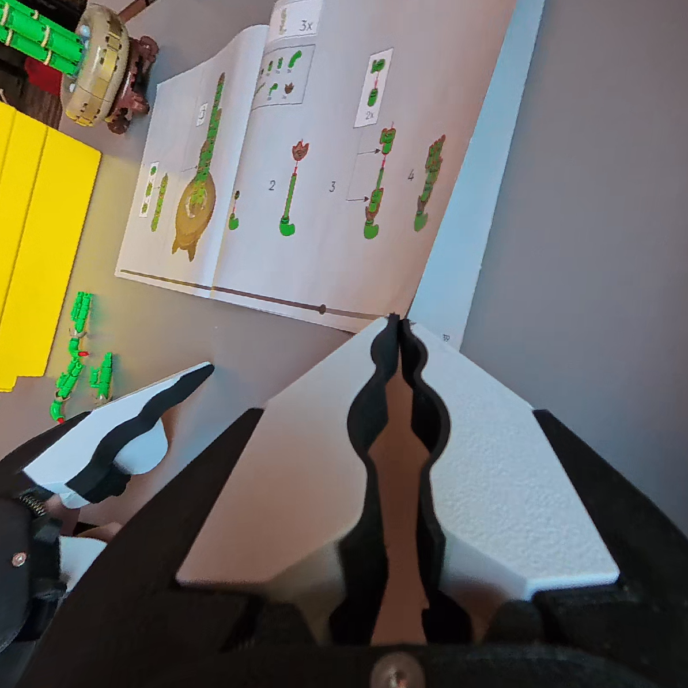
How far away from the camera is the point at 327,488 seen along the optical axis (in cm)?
7.8

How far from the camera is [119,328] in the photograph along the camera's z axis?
17.08 inches

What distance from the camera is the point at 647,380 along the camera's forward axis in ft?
0.38

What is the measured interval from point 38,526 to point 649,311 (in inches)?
10.66

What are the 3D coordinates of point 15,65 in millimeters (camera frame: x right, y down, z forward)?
(-3376, -2920, 5580)

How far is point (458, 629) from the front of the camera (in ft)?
0.48

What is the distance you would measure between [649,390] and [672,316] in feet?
0.07

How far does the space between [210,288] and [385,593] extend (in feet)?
0.70

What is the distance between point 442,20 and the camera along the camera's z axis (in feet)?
0.65

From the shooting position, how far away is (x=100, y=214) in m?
0.53

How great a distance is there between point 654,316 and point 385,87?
16.3 centimetres

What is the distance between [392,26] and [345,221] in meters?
0.09

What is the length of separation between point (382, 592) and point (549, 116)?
18.2 centimetres

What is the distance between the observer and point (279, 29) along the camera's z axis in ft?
0.92

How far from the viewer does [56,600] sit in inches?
9.12

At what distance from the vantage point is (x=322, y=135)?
0.25 metres

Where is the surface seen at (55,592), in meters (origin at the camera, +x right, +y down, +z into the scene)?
(-0.126, 0.113, 0.226)

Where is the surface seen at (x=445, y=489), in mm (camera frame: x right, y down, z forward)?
(18, 25, 75)
